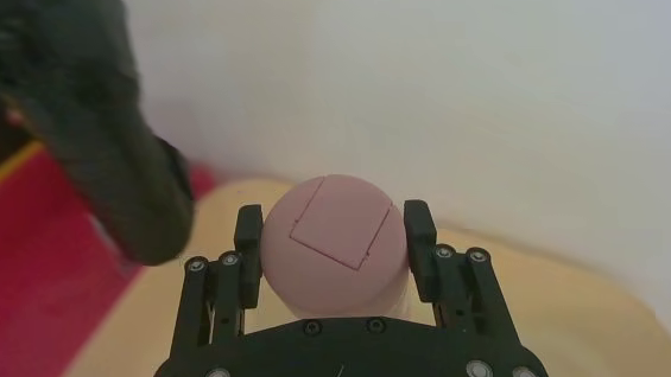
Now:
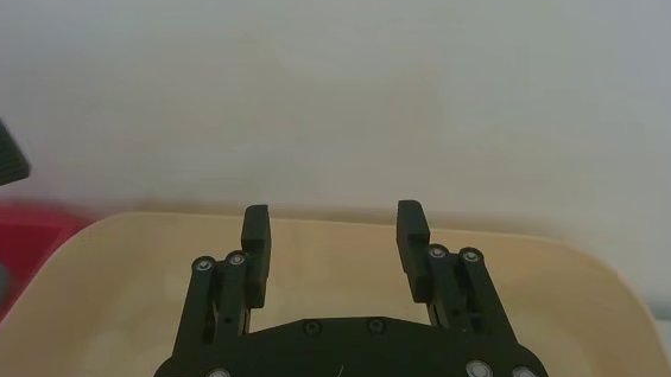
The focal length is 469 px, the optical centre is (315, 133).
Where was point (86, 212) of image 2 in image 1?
[205, 171]
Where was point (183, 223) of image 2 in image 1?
hidden
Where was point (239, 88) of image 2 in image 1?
[398, 107]
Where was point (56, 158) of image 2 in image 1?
[204, 121]
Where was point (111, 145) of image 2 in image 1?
[260, 123]
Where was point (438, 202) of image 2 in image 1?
[520, 229]
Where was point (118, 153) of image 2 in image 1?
[262, 130]
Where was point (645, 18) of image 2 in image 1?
out of view
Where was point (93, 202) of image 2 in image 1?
[216, 163]
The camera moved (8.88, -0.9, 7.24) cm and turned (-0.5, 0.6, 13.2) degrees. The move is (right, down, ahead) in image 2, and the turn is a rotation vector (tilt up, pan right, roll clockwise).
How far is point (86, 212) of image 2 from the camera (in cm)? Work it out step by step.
In image 1: (205, 171)
Lens distortion: small
Without the rotation = (205, 171) rotated by (0.5, -0.6, -13.2) degrees = (211, 192)
Parallax in x = 211 - 86 = 125 px
Pixels from centre = 211 - 315 = -104 px
Depth = (focal length * move right - pixels from centre * move ahead) / parallax = (469 * 8.88 - (-104) * 7.24) / 125 = (4164.72 - (-752.96)) / 125 = 4917.68 / 125 = 39.3 cm
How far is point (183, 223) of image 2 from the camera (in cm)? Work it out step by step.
In image 1: hidden, so can't triangulate
Estimated depth ≈ 31.8 cm
